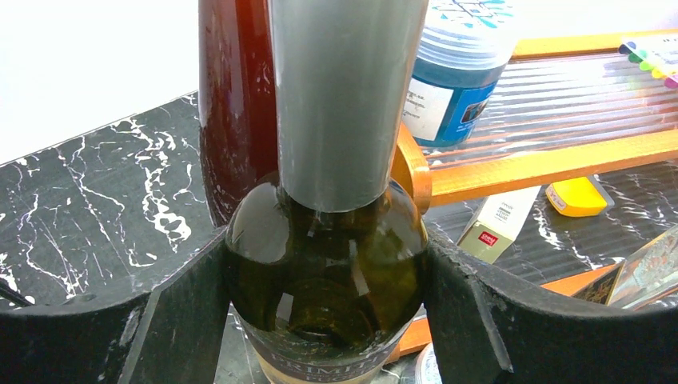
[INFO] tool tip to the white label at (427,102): 9.3 centimetres
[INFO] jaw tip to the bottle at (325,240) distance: 5.5 centimetres
